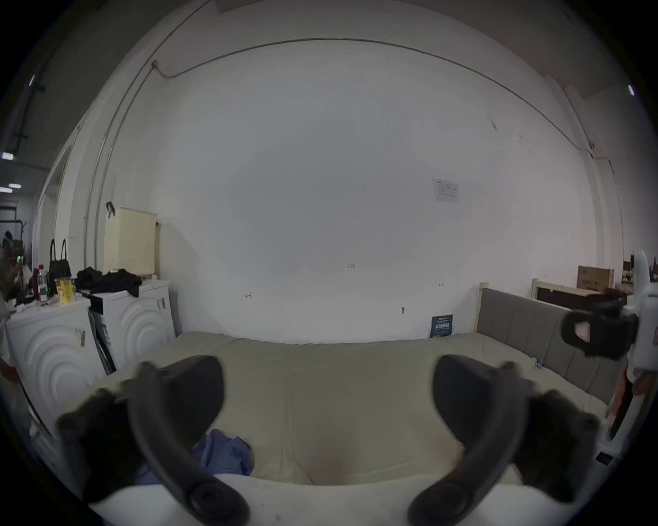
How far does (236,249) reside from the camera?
1.14m

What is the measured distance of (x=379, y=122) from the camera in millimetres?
1094

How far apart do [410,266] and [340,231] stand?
0.48 meters

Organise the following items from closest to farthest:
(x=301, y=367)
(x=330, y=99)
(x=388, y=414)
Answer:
1. (x=388, y=414)
2. (x=301, y=367)
3. (x=330, y=99)

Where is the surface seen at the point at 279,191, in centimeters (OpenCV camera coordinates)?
(-30.9, -44.6, 112.5)

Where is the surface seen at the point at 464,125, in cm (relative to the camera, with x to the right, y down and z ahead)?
(112.5, -115.3, 108.1)

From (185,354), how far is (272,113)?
1.63 meters

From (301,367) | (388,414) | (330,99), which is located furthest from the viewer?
(330,99)

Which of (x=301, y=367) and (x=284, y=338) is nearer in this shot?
(x=301, y=367)

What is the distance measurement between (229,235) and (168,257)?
59.5 centimetres

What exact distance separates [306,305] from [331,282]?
207 mm

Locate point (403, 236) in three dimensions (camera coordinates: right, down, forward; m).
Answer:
(0.456, -0.166, 1.135)

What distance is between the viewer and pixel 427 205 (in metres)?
1.12

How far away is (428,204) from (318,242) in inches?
29.64

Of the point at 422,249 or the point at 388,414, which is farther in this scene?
the point at 422,249

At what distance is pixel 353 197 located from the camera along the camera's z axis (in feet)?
3.69

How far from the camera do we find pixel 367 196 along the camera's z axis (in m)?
1.12

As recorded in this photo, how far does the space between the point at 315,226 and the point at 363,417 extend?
98.1 cm

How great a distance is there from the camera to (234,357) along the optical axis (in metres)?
0.84

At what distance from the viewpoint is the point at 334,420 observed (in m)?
0.49

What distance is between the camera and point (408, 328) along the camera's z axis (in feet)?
3.81

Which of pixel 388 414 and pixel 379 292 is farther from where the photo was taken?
pixel 379 292

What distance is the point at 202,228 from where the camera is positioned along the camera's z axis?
3.732 ft
